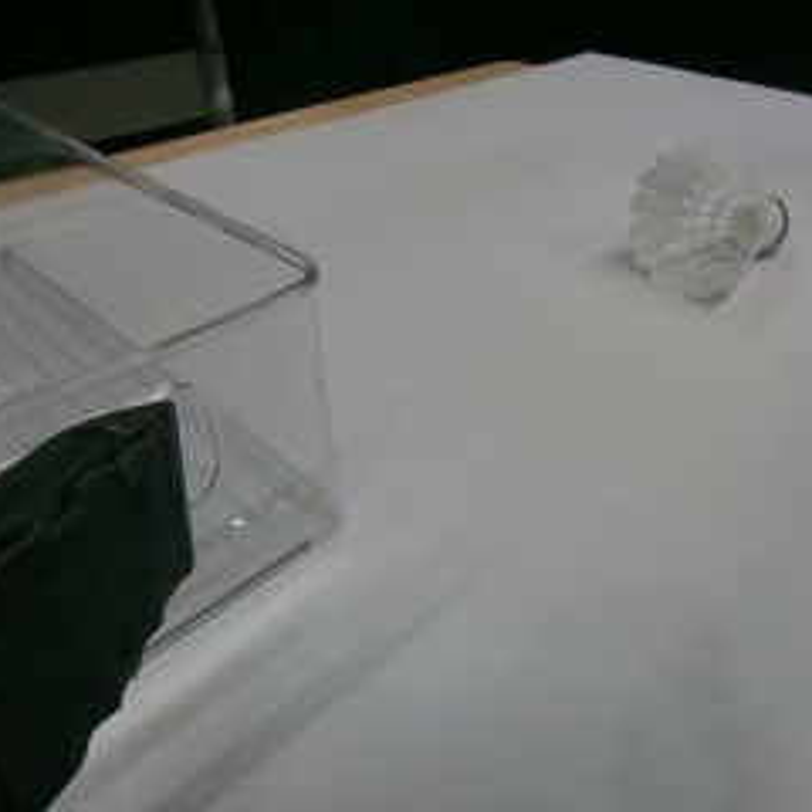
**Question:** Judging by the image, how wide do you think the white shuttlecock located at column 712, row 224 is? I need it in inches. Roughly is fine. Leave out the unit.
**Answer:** 2

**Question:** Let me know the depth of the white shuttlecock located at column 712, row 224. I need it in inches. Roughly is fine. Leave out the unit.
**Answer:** 12

